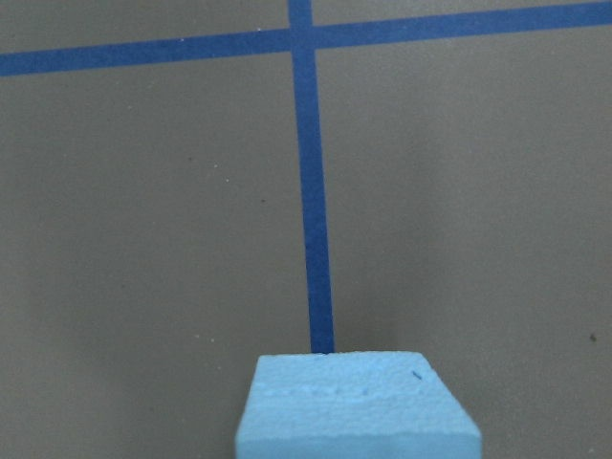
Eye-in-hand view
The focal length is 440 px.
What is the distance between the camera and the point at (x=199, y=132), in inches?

around 7.6 inches

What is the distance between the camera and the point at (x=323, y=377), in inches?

around 4.9 inches

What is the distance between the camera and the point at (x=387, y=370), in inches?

around 5.1 inches

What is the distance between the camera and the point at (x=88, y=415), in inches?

around 7.6 inches

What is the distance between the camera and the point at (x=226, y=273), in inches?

around 7.5 inches

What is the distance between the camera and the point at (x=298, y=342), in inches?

around 7.5 inches

